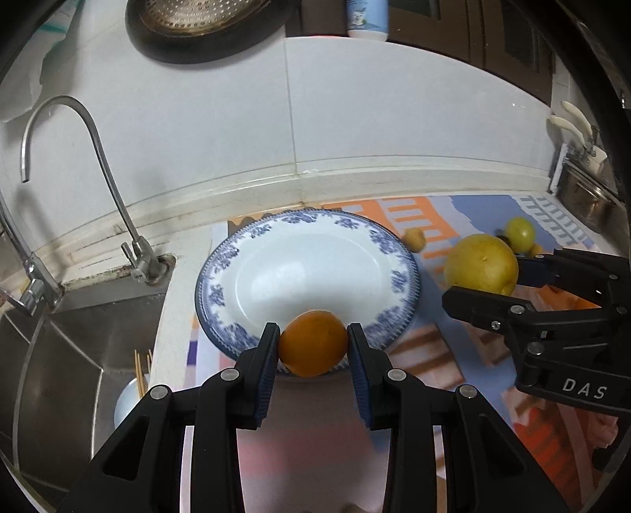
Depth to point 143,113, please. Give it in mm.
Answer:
213 millimeters
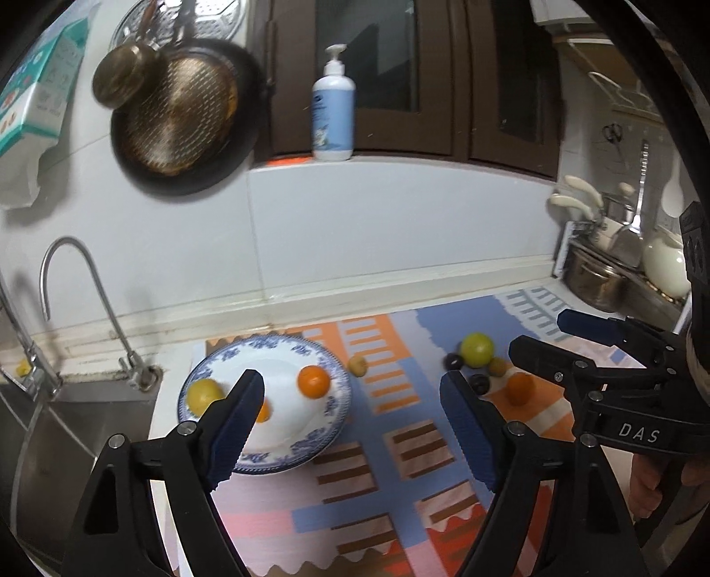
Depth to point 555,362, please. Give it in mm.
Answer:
104 millimeters
